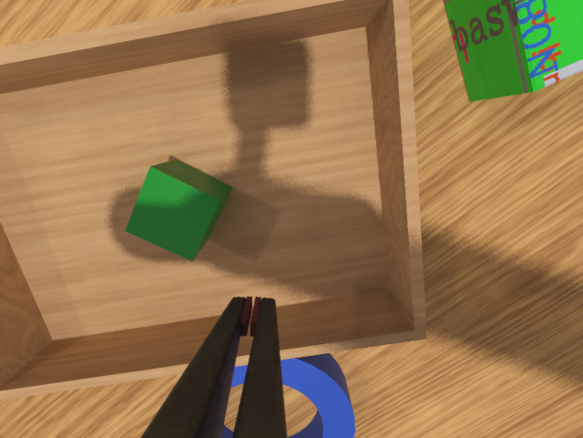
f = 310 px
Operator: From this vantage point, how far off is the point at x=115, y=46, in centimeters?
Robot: 12 centimeters
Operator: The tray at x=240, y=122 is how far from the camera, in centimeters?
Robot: 16 centimeters
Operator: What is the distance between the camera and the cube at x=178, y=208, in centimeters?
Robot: 14 centimeters
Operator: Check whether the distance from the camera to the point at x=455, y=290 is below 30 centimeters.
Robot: yes
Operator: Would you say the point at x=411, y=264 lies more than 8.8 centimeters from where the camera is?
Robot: yes
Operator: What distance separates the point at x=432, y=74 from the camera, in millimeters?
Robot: 160 millimeters
